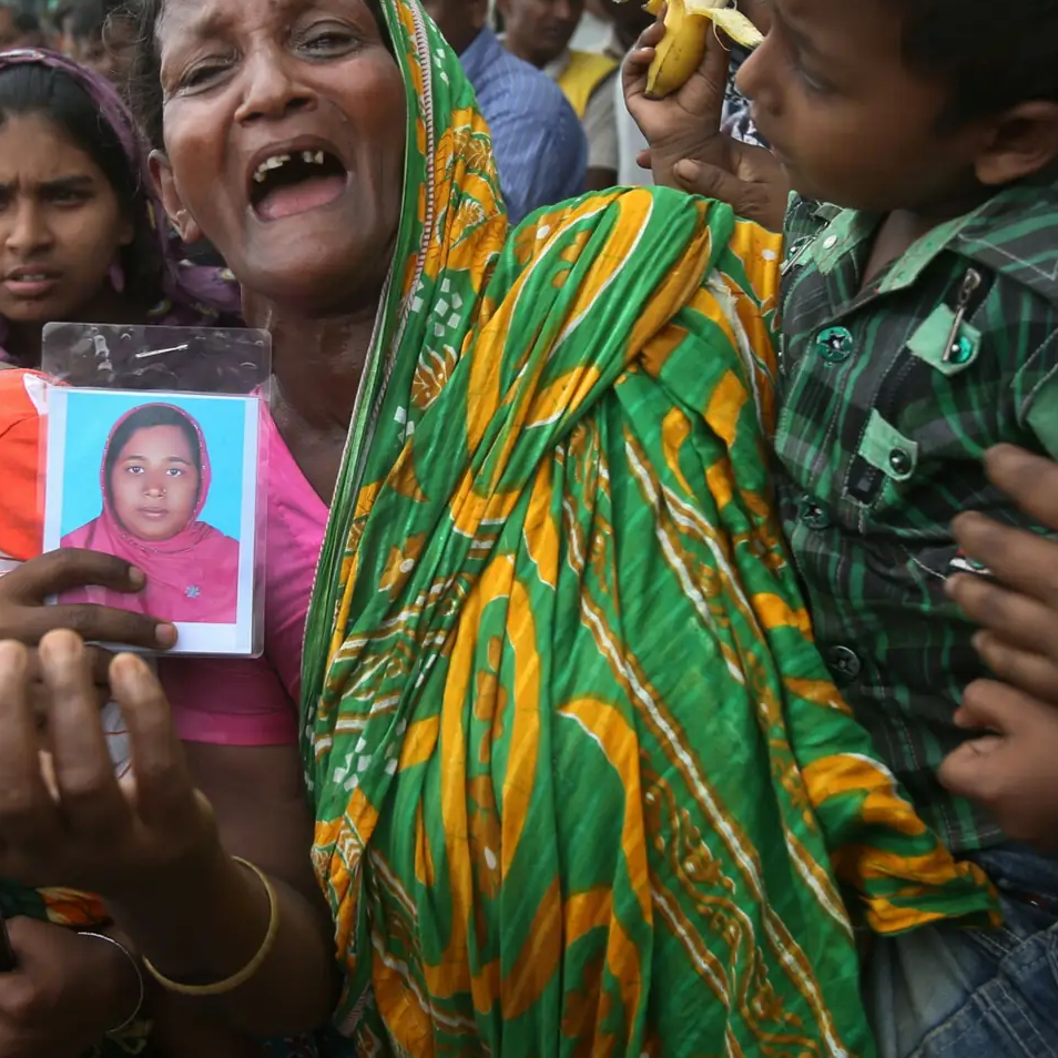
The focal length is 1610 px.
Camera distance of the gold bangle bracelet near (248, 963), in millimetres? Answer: Looks like 828 millimetres.
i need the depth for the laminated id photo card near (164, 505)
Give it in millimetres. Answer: Roughly 828 millimetres from the viewpoint.
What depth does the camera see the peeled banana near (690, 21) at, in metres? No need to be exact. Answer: 1.06 metres or so.
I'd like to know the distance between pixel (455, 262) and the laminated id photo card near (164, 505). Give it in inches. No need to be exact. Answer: About 9 inches apart.
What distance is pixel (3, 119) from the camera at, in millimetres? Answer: Its depth is about 1442 millimetres.
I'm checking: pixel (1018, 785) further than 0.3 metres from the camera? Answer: yes
